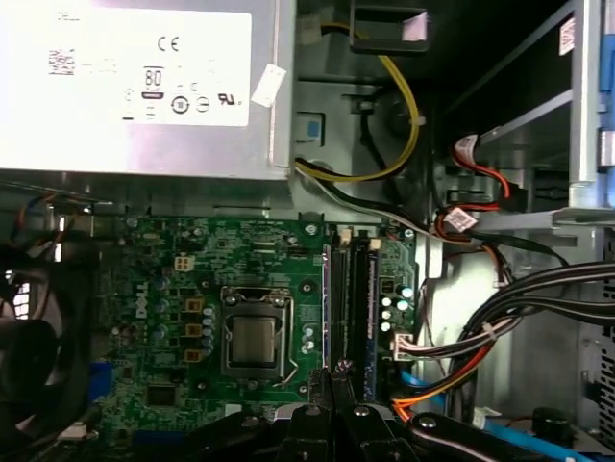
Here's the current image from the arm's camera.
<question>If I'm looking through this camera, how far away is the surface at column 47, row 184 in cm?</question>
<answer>17.8 cm</answer>
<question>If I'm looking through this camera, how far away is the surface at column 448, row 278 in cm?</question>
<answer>30.2 cm</answer>
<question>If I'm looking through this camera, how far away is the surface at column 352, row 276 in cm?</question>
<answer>27.5 cm</answer>
